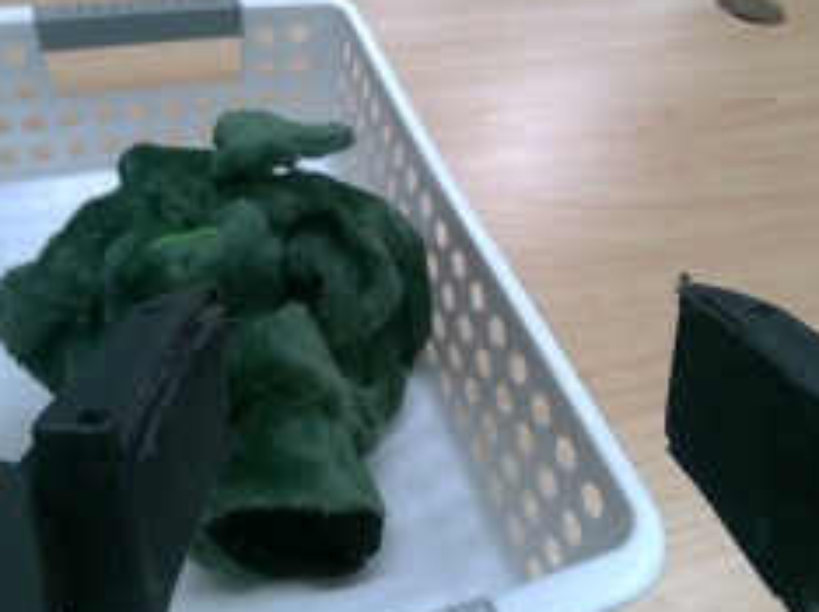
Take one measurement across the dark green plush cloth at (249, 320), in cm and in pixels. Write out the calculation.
Physical size ≈ 11.1 cm
Endpoints: (120, 176), (368, 452)
Size in the image = √((368 - 120)² + (452 - 176)²) = 371 px
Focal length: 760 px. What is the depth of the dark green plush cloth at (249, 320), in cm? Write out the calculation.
Depth = focal length · physical size / size in the image = 760 · 11.1 / 371 = 22.7 cm
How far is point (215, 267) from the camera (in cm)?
20.2
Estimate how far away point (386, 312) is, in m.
0.25
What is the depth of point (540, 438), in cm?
20.9
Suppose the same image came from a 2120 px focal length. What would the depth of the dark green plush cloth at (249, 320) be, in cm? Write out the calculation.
Depth = focal length · physical size / size in the image = 2120 · 11.1 / 371 = 63.4 cm
